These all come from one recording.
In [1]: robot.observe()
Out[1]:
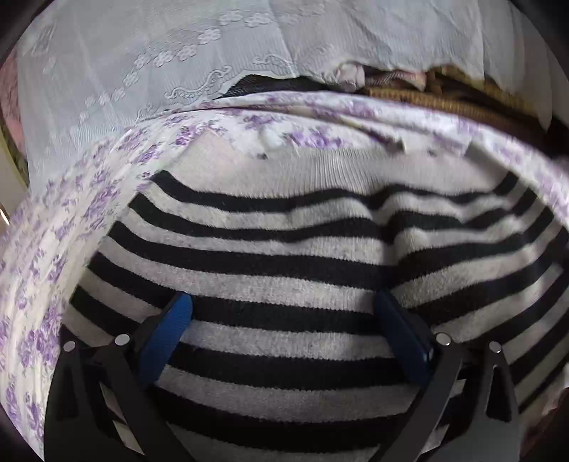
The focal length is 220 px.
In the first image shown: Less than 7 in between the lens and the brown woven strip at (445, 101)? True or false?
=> false
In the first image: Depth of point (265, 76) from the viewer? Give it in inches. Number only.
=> 15.3
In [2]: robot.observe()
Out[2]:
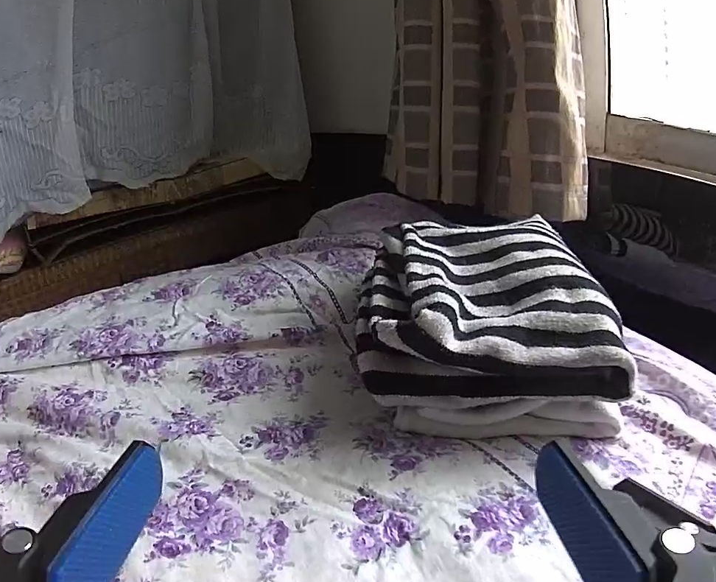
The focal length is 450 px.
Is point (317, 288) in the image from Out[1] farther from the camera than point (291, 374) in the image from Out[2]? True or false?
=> false
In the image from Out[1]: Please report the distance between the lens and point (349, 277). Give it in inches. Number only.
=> 4.2
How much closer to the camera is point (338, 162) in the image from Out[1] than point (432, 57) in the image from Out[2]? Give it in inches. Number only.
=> 14.4
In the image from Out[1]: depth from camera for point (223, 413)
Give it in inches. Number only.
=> 2.7
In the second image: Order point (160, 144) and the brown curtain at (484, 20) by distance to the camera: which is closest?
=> brown curtain at (484, 20)
